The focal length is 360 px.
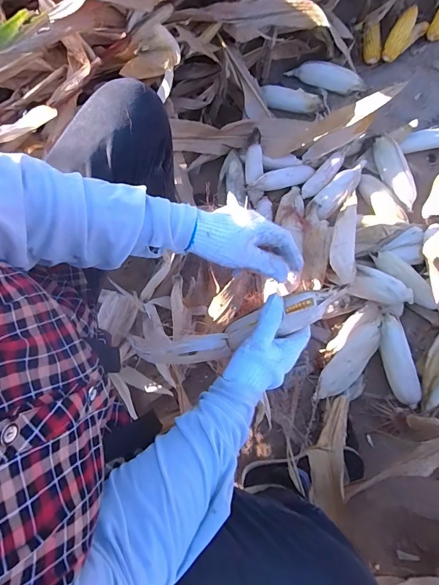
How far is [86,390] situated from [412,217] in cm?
93.8

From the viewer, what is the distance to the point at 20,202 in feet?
1.091

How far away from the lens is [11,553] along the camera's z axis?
0.222 meters

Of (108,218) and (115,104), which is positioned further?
(115,104)

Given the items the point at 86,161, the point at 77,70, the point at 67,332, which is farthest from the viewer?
the point at 77,70

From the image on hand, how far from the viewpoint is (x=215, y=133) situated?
0.925 m

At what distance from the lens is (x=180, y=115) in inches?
36.01

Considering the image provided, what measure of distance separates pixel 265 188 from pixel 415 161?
441 mm

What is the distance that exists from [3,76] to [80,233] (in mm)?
572

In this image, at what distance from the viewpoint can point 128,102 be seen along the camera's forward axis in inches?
18.72

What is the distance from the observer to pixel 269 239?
0.448 m

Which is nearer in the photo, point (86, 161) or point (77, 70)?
point (86, 161)

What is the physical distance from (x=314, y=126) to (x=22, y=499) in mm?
978

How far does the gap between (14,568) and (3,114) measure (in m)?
0.786

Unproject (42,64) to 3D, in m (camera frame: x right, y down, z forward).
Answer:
(-0.381, -0.492, 0.713)

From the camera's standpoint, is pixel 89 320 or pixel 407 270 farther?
pixel 407 270

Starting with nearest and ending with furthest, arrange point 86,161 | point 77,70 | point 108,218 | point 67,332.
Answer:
1. point 67,332
2. point 108,218
3. point 86,161
4. point 77,70

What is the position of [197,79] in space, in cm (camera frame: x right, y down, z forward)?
(-6.2, -59.1, 95.0)

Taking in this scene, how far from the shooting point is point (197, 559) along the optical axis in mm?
371

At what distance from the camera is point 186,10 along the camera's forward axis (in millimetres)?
804

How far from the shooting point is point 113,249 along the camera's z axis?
39.3cm

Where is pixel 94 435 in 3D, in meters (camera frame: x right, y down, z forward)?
(-0.110, 0.123, 0.321)

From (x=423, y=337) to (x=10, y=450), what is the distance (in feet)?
2.995
